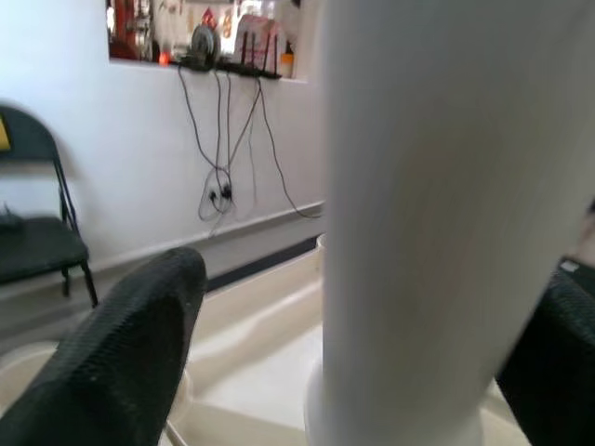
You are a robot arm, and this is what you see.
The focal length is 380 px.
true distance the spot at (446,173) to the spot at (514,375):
0.04 metres
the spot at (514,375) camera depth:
0.07 metres
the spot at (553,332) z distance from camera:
0.07 metres
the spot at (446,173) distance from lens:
0.06 metres
